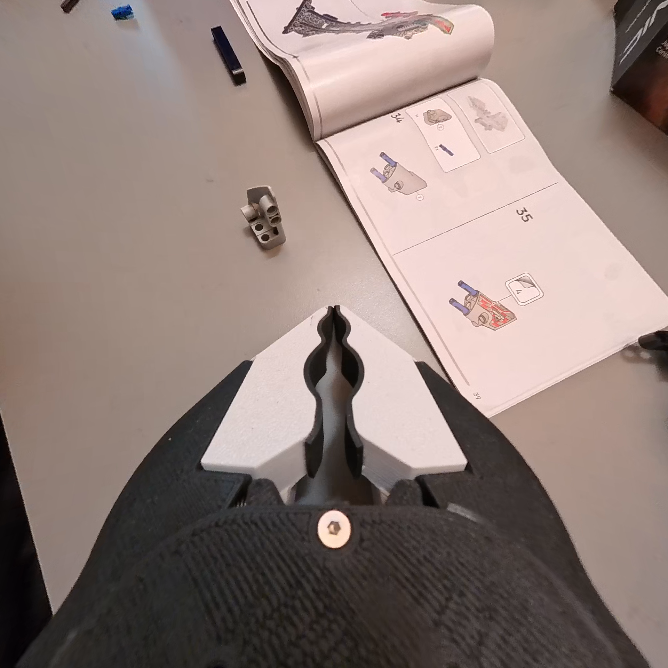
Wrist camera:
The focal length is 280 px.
Q: Give me the depth of the open instruction booklet at (x=470, y=216). Reply in plain English.
A: Maybe 0.168 meters.
Q: Do you think the spot at pixel (x=666, y=611) or the spot at pixel (x=181, y=0) is closer to the camera? Reply in plain English.
A: The spot at pixel (x=666, y=611) sits closer.
Q: Let me know the depth of the bar at (x=228, y=54). Reply in plain English.
A: 0.202 meters, roughly.
Q: I wonder if the spot at pixel (x=314, y=340) is further away from the camera than the spot at pixel (x=235, y=60). Return a boolean.
A: false
Q: What's the distance from my viewpoint to the spot at pixel (x=165, y=58)? Reply in plain English.
A: Approximately 0.213 meters.
Q: So how far away from us is the spot at pixel (x=62, y=157) in this picture? Reply in plain English.
A: It's roughly 0.190 meters from the lens.
Q: How far back from the lens is the spot at pixel (x=213, y=223)? Reply in plain English.
A: The camera is 0.173 meters from the spot at pixel (x=213, y=223).
